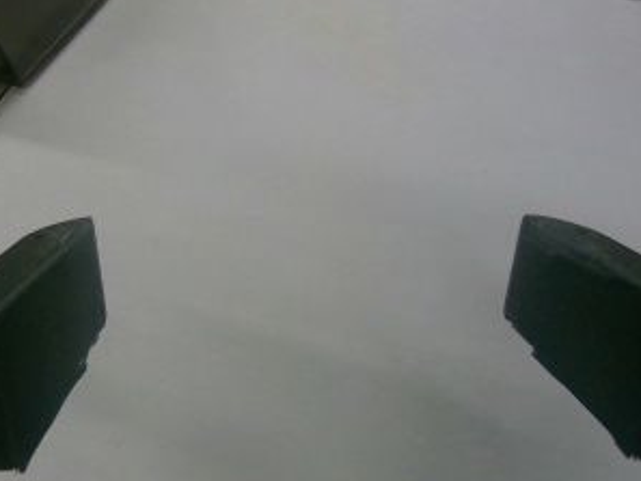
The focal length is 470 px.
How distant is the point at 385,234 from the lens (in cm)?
15.5

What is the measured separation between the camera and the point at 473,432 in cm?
12.2

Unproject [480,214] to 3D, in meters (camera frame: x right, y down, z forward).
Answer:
(0.052, -0.009, 0.161)

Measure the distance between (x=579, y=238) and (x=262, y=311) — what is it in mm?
83

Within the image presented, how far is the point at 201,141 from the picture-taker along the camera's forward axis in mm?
174

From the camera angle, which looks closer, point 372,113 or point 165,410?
point 165,410

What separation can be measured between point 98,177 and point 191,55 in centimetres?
7.6

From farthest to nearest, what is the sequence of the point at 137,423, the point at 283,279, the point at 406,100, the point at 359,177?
the point at 406,100, the point at 359,177, the point at 283,279, the point at 137,423

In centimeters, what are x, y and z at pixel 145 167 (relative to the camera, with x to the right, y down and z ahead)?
(-6.4, -2.7, 16.7)

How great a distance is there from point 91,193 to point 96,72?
70 mm

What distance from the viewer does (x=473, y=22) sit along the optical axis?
222 millimetres

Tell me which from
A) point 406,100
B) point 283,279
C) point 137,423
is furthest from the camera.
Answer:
point 406,100

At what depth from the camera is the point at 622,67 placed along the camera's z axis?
0.20 meters

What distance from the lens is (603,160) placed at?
17.6cm

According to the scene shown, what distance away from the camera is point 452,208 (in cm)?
16.2

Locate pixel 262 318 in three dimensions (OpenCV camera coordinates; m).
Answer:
(-0.017, 0.023, 0.136)

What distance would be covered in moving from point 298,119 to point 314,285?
73 millimetres

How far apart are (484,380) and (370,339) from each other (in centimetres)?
3.1

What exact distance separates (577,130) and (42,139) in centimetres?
20.3

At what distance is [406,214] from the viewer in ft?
0.52

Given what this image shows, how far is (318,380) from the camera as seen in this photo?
12.7cm

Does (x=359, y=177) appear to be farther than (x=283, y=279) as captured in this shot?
Yes
